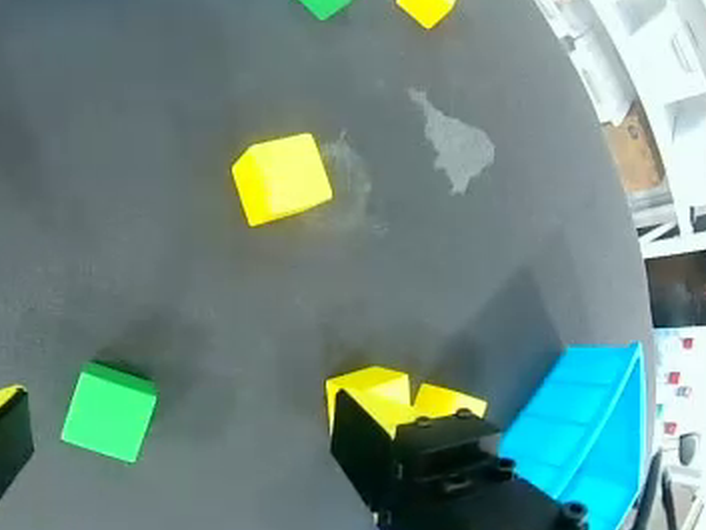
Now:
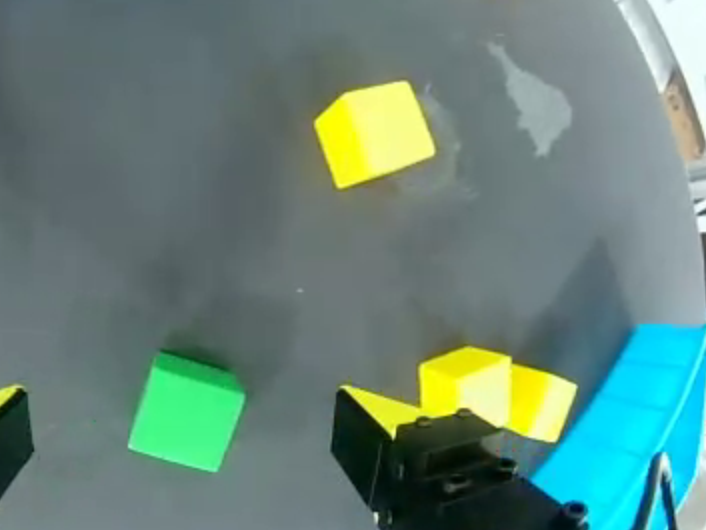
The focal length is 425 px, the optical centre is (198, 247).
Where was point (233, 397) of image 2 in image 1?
[148, 399]
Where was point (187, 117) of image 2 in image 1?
[121, 161]
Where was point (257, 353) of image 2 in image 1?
[175, 365]
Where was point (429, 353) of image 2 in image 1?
[335, 370]
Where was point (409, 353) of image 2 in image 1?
[315, 369]
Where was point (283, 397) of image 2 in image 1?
[198, 405]
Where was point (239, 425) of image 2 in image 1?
[152, 423]
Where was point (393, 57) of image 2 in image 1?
[310, 107]
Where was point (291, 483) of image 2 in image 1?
[209, 483]
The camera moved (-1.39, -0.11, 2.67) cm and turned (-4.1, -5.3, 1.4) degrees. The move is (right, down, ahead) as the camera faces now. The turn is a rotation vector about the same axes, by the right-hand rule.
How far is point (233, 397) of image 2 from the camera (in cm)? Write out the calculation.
Same point in image 1: (148, 399)
Lens distortion: too large to triangulate
Depth by eye: about 12.2 cm
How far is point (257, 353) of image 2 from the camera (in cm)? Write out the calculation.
Same point in image 1: (175, 365)
Lens distortion: small
Corrected for the turn = (175, 365) rotated by (4.1, 5.3, -1.4) degrees = (217, 333)
Parallax in x = 217 - 257 = -40 px
Pixels from centre = 217 - 198 = 19 px
Depth = (focal length * move right - pixels from centre * move ahead) / parallax = (425 * (-1.39) - 19 * 2.67) / (-40) = (-590.75 - 50.73) / (-40) = -641.48 / (-40) = 16.0 cm
